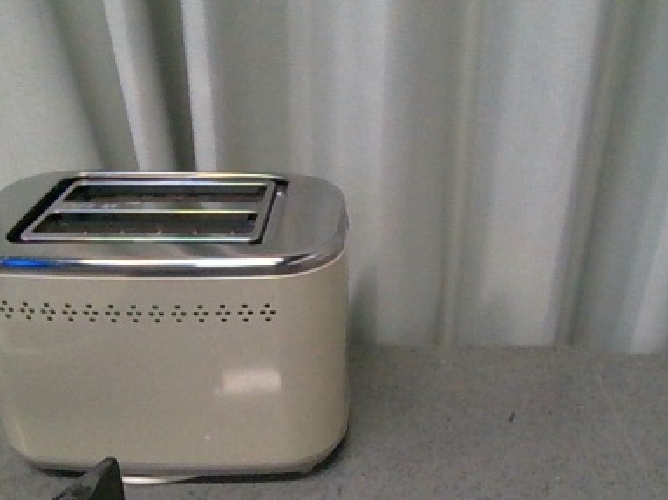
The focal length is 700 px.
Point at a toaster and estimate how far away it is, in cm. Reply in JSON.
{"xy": [154, 321], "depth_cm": 42.2}
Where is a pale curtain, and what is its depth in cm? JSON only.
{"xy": [562, 105], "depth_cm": 54.3}
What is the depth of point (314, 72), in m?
0.585
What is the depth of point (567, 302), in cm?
66.5
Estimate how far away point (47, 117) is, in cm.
55.6
